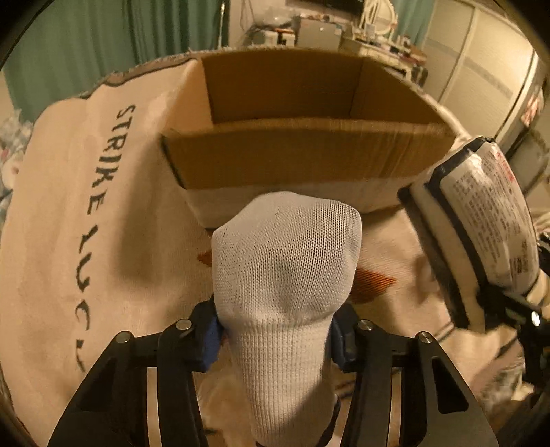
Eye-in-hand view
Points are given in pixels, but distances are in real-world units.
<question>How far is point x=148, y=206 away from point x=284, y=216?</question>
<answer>18.4 centimetres</answer>
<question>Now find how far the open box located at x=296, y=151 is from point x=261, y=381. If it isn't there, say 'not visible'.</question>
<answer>11.3 centimetres</answer>
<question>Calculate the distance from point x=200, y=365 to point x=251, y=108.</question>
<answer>28.8 centimetres</answer>
